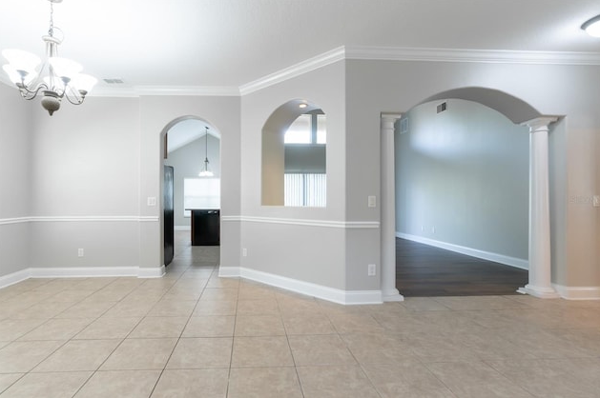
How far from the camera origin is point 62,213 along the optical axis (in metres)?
4.63

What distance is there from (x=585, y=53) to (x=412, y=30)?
229cm

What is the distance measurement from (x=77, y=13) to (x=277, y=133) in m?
2.56

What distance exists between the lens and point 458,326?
2.89 m

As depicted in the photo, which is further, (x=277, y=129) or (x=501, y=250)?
(x=501, y=250)

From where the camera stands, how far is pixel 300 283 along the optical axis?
3.92 m

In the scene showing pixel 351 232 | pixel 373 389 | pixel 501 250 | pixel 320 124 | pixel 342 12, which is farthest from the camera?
pixel 320 124

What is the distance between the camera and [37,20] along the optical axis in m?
2.83

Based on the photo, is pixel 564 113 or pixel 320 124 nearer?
pixel 564 113

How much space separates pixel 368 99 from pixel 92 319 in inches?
147

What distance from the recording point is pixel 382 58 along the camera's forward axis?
138 inches

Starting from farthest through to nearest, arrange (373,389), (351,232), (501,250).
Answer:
(501,250) → (351,232) → (373,389)

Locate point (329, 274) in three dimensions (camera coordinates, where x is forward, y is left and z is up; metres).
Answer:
(3.62, -0.35, -0.90)

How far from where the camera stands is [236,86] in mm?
4574

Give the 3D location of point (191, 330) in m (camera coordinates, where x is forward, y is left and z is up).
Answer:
(2.76, 0.99, -1.20)

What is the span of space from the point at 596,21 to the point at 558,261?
8.52 feet

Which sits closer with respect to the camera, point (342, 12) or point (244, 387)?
point (244, 387)

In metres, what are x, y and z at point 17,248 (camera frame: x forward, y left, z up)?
(4.36, 4.06, -0.72)

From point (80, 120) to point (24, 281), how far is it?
2491 mm

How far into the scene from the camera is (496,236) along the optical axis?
5661 mm

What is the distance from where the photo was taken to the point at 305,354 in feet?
7.68

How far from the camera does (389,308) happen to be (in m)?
3.33

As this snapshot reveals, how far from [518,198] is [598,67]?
7.34 ft
